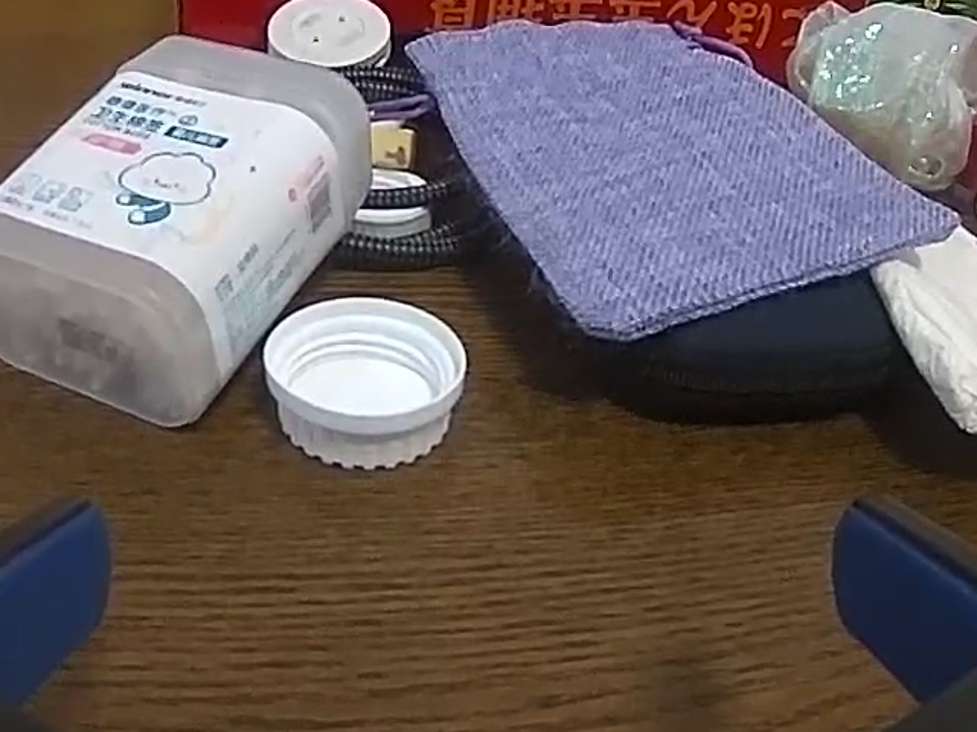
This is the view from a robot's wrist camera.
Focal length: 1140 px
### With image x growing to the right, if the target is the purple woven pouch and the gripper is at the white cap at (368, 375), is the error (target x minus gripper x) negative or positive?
positive

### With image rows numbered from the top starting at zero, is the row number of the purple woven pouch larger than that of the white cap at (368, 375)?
no

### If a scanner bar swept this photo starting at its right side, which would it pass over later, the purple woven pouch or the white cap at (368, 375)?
the white cap

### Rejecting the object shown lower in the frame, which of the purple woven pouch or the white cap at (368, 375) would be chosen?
the purple woven pouch

